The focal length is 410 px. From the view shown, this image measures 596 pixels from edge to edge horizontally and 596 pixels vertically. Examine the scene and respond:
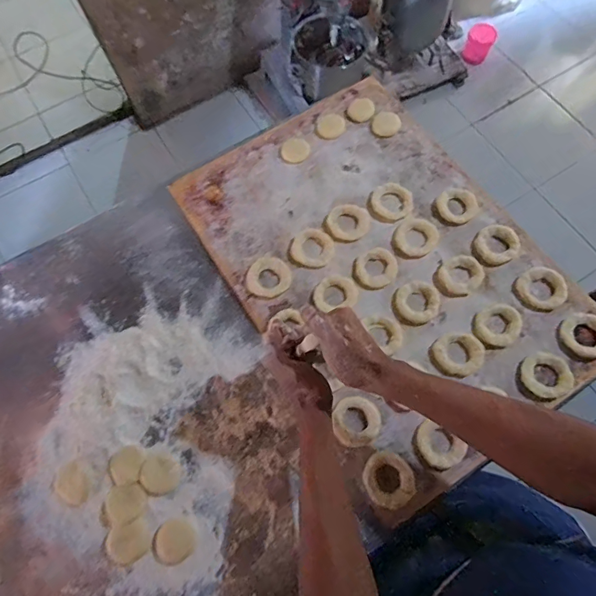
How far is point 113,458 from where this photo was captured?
0.542 m

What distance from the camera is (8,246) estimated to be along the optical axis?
5.487 feet

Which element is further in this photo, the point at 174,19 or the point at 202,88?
the point at 202,88

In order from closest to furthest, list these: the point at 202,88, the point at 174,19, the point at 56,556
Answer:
the point at 56,556
the point at 174,19
the point at 202,88

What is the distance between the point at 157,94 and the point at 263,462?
1706mm

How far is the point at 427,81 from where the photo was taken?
183.3 cm

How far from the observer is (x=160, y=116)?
1.847 metres

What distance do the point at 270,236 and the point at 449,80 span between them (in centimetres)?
165.0

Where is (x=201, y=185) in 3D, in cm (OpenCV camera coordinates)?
(-16.0, -18.5, 68.6)

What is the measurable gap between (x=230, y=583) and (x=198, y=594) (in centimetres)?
4.2

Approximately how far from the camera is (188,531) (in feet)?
1.715

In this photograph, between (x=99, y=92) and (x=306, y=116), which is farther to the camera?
(x=99, y=92)

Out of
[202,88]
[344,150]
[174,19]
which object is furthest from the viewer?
[202,88]

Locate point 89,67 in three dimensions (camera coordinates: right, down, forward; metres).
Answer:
(-0.936, -1.033, 1.859)

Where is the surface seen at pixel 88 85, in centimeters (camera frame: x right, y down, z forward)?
(-92.0, -93.4, 181.8)

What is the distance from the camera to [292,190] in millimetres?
676

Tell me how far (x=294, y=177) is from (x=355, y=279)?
20.9 cm

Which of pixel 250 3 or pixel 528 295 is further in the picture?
pixel 250 3

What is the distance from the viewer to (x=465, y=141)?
1.827 meters

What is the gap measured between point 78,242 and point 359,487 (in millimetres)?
559

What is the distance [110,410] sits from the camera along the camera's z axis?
1.836 feet

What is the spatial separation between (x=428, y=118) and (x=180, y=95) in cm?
109.0

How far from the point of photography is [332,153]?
0.694m
